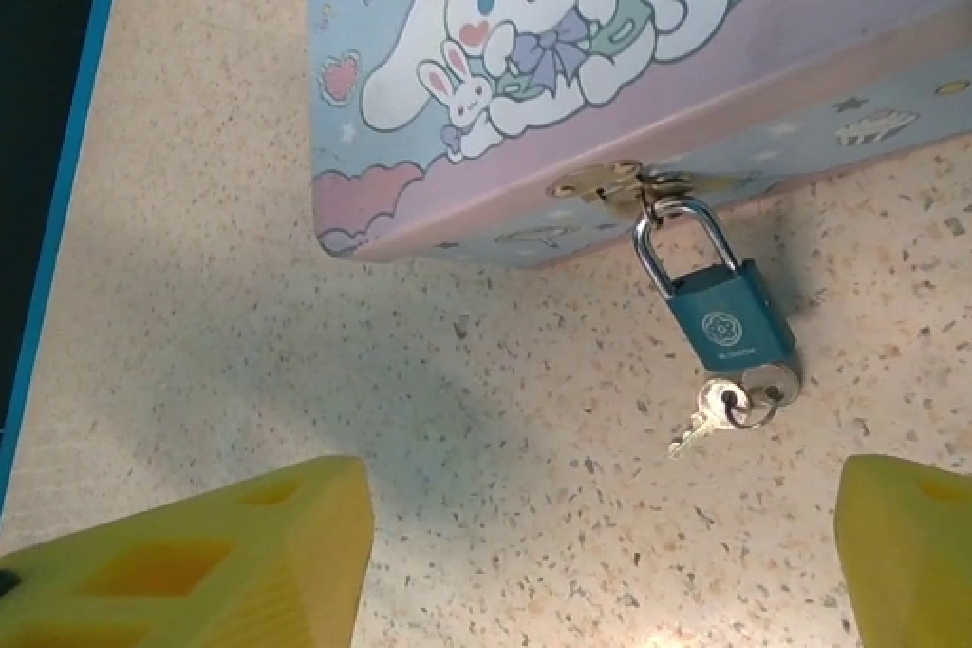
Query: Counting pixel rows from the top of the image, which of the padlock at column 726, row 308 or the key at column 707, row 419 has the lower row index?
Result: The padlock.
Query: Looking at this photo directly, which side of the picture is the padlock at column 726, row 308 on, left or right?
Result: Right.
